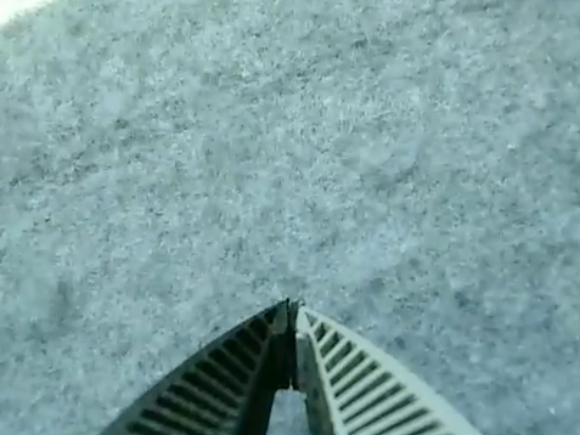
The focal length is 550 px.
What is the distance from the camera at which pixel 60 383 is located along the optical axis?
150 millimetres

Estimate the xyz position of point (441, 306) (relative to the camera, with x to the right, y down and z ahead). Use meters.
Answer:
(0.036, 0.021, 0.130)

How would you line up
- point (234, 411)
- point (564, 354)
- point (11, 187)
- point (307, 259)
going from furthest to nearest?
point (11, 187), point (307, 259), point (564, 354), point (234, 411)

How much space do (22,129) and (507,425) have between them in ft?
0.533

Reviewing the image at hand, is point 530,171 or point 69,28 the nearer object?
point 530,171

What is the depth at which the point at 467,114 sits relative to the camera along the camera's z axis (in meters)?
0.141

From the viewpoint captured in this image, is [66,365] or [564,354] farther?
[66,365]

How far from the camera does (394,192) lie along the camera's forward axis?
0.461 feet

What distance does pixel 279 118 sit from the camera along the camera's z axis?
15.6 cm

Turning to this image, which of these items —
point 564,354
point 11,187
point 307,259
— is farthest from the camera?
point 11,187

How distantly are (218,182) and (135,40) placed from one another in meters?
0.058

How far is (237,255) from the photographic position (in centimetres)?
14.7

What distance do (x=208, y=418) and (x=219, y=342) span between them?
22 millimetres

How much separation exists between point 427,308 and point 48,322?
0.104m

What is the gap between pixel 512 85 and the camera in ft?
0.461

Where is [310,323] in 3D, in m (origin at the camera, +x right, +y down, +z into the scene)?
(0.005, 0.023, 0.119)

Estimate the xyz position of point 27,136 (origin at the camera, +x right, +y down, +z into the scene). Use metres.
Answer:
(-0.081, -0.025, 0.177)

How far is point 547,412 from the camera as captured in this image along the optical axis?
0.117 meters

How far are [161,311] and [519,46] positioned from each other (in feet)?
0.386

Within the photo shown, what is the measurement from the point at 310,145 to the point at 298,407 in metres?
0.069

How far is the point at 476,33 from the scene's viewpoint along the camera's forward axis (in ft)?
0.484

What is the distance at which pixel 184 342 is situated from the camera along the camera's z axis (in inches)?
5.67
